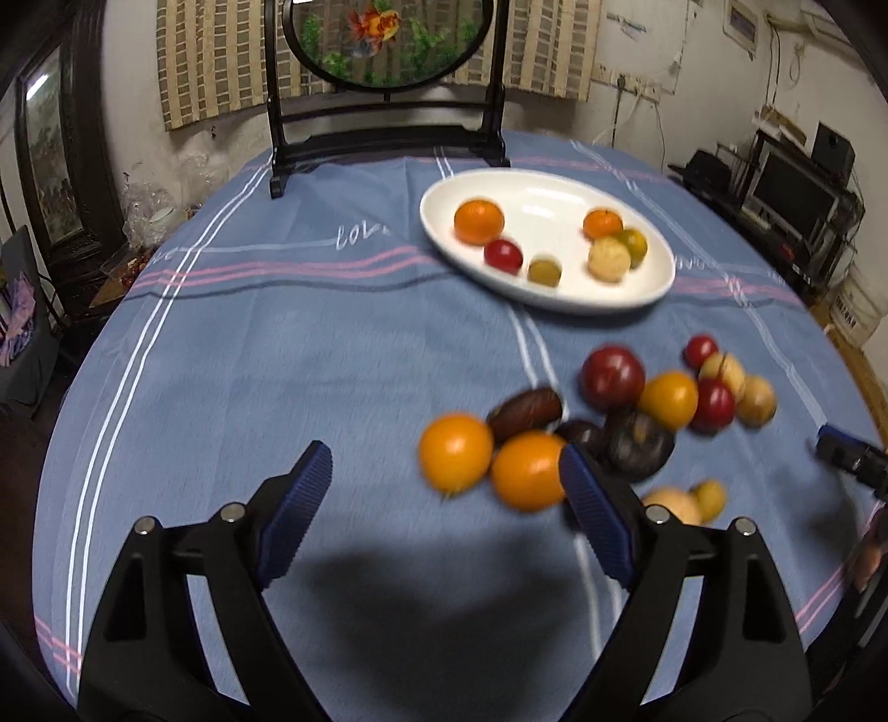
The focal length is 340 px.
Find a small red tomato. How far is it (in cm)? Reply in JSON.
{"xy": [500, 254], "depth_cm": 25.3}
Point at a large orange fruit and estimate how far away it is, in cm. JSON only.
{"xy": [479, 221], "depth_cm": 27.9}
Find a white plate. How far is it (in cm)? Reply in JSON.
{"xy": [544, 206], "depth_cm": 36.4}
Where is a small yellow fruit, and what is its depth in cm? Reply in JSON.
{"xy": [710, 495], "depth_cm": 13.5}
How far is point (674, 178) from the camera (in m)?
1.10
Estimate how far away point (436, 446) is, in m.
0.15
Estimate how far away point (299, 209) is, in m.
0.36
